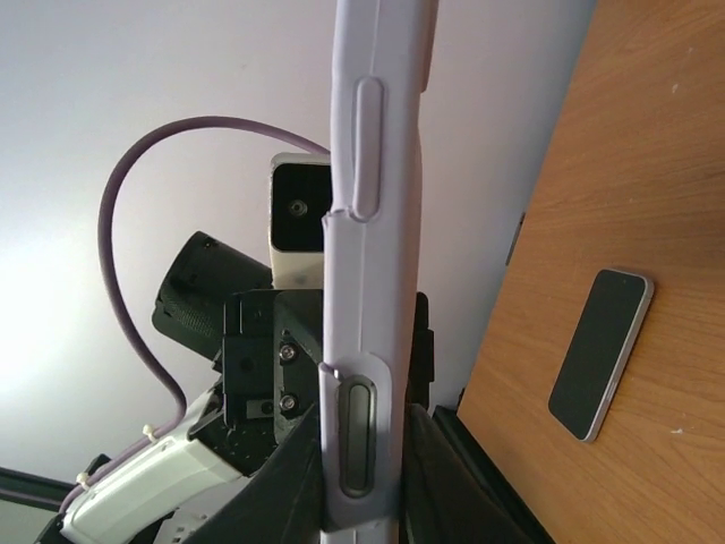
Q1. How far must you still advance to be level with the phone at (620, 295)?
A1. 25.4 cm.

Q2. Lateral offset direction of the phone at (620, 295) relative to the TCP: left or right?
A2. Right.

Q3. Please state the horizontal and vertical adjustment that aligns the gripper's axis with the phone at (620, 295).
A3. Right 21.4 cm, down 11.9 cm.

